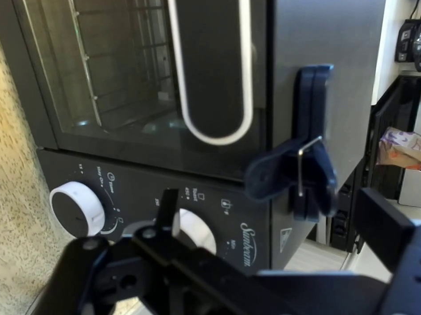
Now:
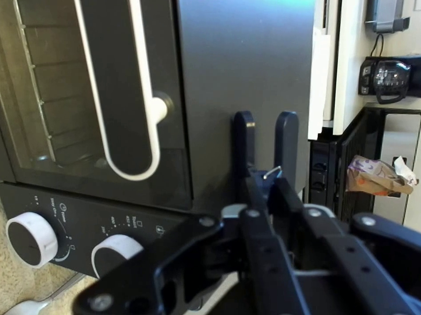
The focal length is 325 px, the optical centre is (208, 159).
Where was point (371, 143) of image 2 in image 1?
[405, 114]
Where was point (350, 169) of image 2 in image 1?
[383, 141]
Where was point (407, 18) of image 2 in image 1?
out of view
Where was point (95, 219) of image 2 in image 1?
[147, 190]
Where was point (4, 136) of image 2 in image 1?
[44, 97]
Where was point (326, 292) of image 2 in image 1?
on the gripper
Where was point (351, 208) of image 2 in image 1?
[379, 182]
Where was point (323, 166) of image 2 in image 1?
hidden
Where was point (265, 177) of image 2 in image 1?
moved
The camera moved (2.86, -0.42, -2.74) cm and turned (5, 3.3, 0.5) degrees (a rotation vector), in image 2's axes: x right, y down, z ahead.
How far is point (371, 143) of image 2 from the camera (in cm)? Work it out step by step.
Same point in image 1: (405, 114)
Lens distortion: small
With the camera's turn undone = (405, 114) rotated by (-5, -3.3, -0.5) degrees = (379, 142)
Parallax in x = 379 - 371 = 8 px, too small to triangulate
Estimated depth ≈ 199.4 cm
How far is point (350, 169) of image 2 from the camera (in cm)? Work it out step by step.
Same point in image 1: (383, 141)
Lens distortion: small
With the camera's turn undone = (383, 141) rotated by (-5, -3.3, -0.5) degrees = (359, 168)
Parallax in x = 359 - 350 = 9 px, too small to triangulate
Estimated depth ≈ 157.9 cm
